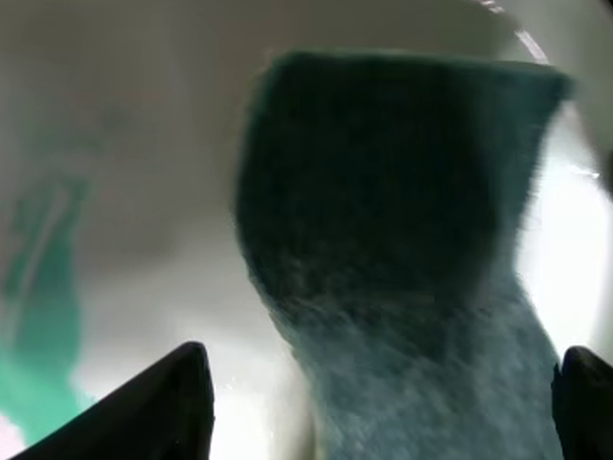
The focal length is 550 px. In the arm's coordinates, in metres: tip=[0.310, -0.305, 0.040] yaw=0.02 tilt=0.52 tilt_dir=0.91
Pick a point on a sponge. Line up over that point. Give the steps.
Sponge: at (442, 376)
Going straight down, the gripper lands at: (349, 338)
Gap right in the picture ≈ 0.018 m
Gap up in the picture ≈ -0.008 m
Picture right, in the arm's axes = (cos(yaw), sin(yaw)) = (cos(0.02), sin(0.02)) = (1.000, 0.020)
Picture up, in the arm's axes = (-sin(yaw), cos(yaw)) = (-0.020, 1.000)
Move = gap right × picture right + gap up × picture up = 0.018 × (1.000, 0.020) + (-0.008) × (-0.020, 1.000) = (0.018, -0.008) m
New position = tip + move = (0.310, -0.305) + (0.018, -0.008) = (0.328, -0.313) m
Distance to move = √(0.018² + (-0.008)²) = 0.01970 m
Lined up before the move (within 0.02 m)? 0.01970 < 0.02, so yes
